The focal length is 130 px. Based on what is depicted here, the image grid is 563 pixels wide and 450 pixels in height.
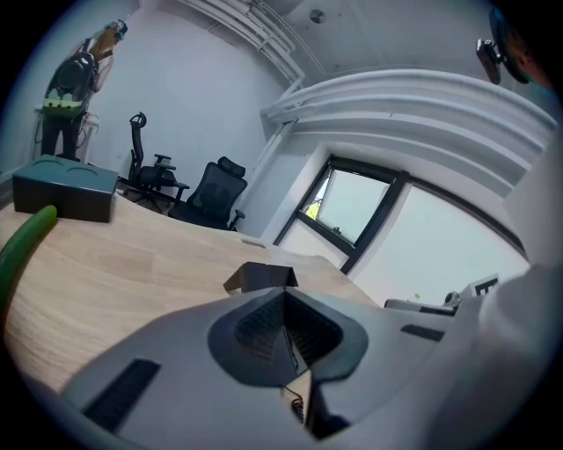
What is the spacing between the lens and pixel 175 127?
1.255 meters

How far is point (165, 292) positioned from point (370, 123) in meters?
1.634

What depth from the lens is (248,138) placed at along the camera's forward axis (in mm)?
1867

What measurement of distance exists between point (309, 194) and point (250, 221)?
2.875ft

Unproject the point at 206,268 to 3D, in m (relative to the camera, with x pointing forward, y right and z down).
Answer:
(0.259, -0.166, 0.099)

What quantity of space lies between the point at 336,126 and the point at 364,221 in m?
1.116

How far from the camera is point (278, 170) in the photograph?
69.53 inches

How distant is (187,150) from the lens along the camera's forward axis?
1499 mm

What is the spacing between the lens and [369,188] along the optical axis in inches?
49.04

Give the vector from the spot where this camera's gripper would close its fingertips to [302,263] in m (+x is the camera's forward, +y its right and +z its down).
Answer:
(0.514, 0.089, 0.141)

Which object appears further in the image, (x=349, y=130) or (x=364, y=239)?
(x=349, y=130)

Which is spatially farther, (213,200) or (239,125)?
(239,125)

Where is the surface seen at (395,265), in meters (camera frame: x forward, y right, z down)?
(0.861, 0.919, 0.348)

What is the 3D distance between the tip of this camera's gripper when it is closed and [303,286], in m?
0.365

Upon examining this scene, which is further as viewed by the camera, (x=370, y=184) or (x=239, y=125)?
(x=239, y=125)

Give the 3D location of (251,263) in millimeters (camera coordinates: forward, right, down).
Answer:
(214, -52, 67)

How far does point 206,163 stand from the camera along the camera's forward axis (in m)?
1.722

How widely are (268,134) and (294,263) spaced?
222.0 cm

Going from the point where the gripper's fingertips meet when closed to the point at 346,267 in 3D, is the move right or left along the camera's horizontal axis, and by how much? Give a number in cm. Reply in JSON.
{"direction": "right", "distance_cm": 53.7}

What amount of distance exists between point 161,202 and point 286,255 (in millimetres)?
2068

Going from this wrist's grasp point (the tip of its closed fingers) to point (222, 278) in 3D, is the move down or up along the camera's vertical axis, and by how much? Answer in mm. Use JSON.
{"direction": "down", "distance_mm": 67}

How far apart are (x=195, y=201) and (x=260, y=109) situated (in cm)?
175.4

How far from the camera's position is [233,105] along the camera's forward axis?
58.92 inches

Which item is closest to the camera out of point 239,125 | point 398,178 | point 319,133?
point 398,178

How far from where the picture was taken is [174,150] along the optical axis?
1.395 metres

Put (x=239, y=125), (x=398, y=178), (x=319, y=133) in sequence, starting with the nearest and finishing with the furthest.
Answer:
(x=398, y=178) → (x=319, y=133) → (x=239, y=125)

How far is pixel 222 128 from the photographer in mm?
1599
